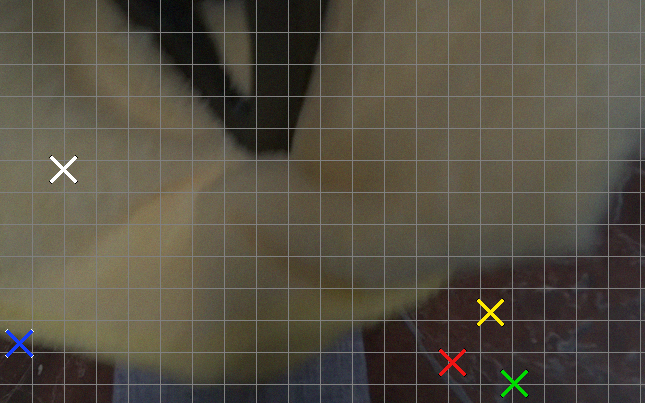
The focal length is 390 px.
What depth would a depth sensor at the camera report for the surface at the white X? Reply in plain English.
Looks like 7cm.

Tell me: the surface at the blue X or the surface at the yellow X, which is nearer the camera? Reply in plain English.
Should be the surface at the yellow X.

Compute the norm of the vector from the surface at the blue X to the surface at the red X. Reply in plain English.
Looks like 17cm.

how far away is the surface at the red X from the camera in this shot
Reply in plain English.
About 11cm from the camera.

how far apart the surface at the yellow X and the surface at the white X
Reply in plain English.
Roughly 11cm.

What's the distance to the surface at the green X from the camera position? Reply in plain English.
Roughly 11cm from the viewpoint.

